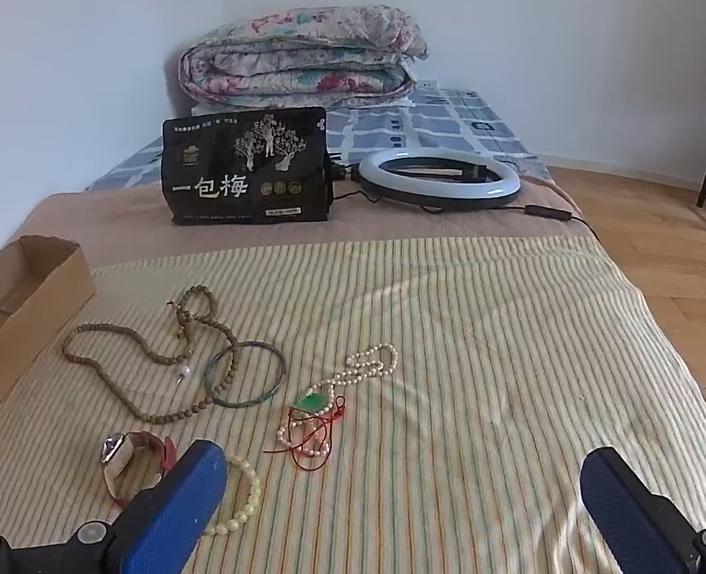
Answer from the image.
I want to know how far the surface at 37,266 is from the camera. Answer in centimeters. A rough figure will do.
47 centimeters.
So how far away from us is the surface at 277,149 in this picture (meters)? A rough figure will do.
0.53 meters.
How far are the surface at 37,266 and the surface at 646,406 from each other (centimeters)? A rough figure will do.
71 centimeters.
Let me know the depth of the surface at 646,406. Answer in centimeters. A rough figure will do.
28 centimeters.
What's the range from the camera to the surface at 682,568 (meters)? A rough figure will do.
0.04 meters.
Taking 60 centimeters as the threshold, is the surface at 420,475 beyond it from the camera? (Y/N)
N.
